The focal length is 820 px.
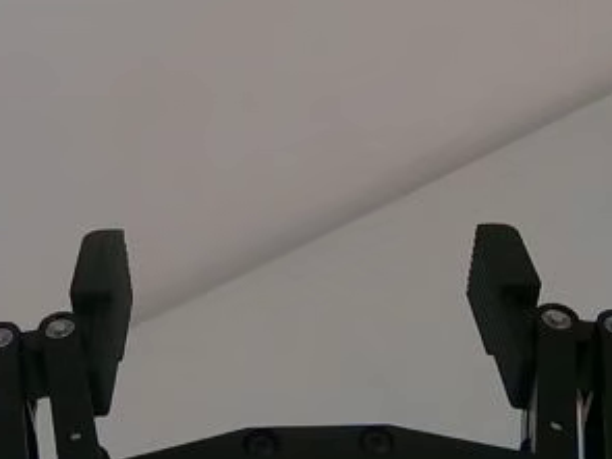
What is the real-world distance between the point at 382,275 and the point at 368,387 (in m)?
0.066

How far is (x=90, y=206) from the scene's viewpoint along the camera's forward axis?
1.230ft

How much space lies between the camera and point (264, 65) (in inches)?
15.27

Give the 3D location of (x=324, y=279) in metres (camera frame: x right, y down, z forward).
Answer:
(0.008, 0.022, 0.374)

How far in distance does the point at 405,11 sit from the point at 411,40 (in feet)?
0.056

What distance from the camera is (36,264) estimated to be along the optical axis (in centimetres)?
37.3

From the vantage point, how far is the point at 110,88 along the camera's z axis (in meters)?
0.354

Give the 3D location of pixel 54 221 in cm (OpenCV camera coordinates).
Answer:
(-11.4, -0.4, 36.8)

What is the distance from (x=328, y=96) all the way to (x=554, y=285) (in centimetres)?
14.9

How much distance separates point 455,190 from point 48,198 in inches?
7.69

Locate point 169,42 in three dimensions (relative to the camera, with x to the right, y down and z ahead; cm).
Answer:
(-6.1, -8.4, 35.8)

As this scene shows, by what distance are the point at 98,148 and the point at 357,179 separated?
0.149m

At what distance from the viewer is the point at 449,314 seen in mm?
346

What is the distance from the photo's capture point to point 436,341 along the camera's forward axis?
335mm

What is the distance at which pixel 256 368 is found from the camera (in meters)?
0.334

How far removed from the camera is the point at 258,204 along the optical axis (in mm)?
424

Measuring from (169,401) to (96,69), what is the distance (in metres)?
0.142

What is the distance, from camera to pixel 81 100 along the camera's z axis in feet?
1.146
